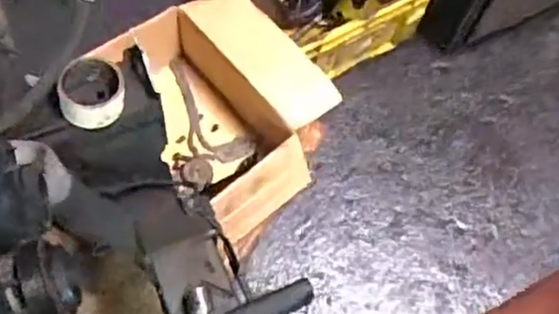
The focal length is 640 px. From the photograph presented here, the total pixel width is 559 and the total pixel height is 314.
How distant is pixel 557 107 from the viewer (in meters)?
1.595

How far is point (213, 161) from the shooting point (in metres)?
1.439

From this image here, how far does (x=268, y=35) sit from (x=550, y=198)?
72.1 centimetres

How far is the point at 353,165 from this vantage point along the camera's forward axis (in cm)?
149.8

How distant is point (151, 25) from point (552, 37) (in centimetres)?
96.9

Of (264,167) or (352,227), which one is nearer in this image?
(264,167)

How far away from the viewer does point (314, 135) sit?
4.927 feet

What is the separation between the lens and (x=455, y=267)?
1.421 meters

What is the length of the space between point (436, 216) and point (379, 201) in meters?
0.127

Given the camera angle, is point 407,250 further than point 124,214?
Yes

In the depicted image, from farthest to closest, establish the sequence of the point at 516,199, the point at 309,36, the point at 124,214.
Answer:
the point at 309,36 → the point at 516,199 → the point at 124,214

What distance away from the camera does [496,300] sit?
139.5 cm

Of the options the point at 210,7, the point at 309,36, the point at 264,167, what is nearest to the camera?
the point at 264,167

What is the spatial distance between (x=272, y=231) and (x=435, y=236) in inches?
13.91

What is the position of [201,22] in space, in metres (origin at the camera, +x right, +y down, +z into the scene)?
(-0.166, -0.285, 1.340)

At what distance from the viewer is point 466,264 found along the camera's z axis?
1424mm

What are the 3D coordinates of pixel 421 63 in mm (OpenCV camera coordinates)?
(352, -236, 1634)

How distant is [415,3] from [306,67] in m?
0.336

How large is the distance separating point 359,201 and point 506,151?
0.371 m

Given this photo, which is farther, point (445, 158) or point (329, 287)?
point (445, 158)

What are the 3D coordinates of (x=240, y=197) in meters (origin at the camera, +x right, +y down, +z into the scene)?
(-0.076, 0.077, 1.243)

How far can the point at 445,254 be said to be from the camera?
1.429 m

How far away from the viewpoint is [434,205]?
1.471 meters
